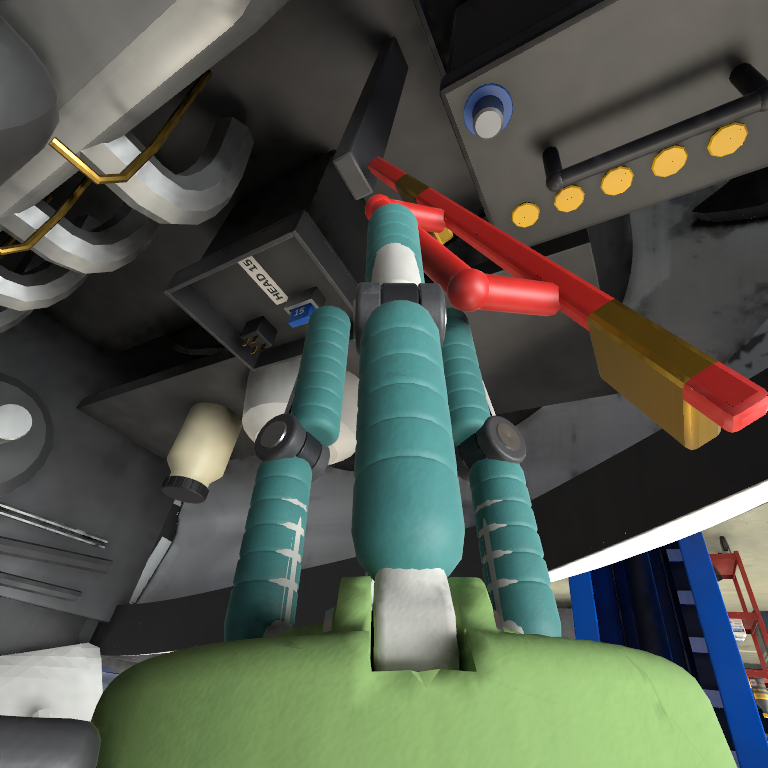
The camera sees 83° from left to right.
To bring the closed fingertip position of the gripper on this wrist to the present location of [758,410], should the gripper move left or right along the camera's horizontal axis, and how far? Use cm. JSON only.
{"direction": "right", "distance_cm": 7.2}

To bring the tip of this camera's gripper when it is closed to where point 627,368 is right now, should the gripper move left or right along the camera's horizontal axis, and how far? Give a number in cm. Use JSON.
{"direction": "right", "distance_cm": 6.2}

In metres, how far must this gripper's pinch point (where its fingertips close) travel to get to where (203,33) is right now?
0.22

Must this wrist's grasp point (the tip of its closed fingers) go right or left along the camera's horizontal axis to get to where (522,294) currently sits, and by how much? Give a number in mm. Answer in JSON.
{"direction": "right", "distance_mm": 37}

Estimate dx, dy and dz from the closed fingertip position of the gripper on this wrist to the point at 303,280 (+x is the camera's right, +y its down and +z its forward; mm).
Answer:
(-87, -89, 324)

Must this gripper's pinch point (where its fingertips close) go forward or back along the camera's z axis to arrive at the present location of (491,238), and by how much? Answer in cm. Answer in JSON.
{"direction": "forward", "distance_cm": 2.9}

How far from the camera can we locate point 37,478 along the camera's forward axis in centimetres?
73.4

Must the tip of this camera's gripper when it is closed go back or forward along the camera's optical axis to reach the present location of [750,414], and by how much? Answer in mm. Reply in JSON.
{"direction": "back", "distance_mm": 44}

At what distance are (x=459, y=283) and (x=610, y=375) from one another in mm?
54

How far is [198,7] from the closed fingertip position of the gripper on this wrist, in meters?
0.22

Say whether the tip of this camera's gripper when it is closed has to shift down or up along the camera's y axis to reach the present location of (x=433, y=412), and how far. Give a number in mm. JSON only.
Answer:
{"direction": "down", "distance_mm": 24}

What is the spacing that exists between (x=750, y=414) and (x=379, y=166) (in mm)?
231

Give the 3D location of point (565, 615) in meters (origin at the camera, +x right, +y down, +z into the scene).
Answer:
(2.033, 2.593, 4.823)

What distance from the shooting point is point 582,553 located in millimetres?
406

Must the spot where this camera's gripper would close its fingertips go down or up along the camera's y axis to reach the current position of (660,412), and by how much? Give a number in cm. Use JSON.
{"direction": "down", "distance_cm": 2.7}

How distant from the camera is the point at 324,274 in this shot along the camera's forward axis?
40.5cm

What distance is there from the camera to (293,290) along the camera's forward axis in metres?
0.47

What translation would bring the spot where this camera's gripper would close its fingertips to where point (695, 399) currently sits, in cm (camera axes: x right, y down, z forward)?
(6.5, 2.3, -3.7)

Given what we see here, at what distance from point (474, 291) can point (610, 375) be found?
50 mm

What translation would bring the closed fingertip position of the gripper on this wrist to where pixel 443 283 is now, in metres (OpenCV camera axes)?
(0.015, -0.009, -0.007)
